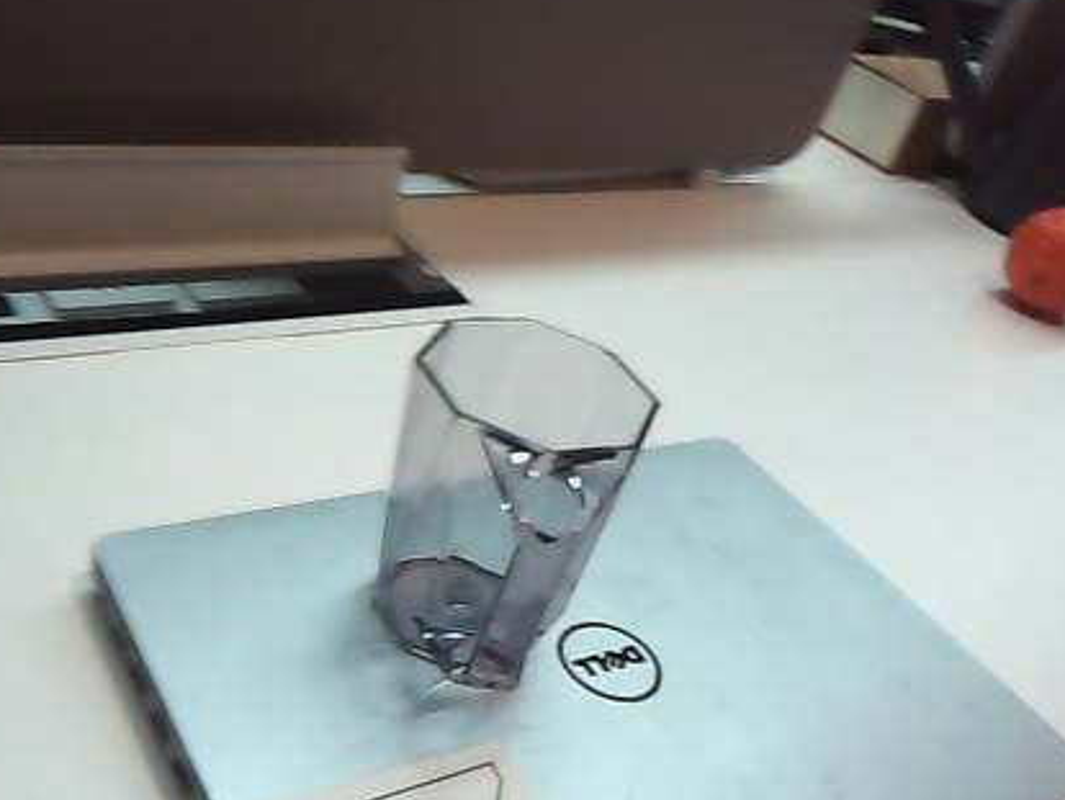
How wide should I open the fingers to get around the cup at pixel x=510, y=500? 7.2cm
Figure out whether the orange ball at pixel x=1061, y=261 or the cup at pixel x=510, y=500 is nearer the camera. the cup
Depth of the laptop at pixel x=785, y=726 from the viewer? 42.6cm
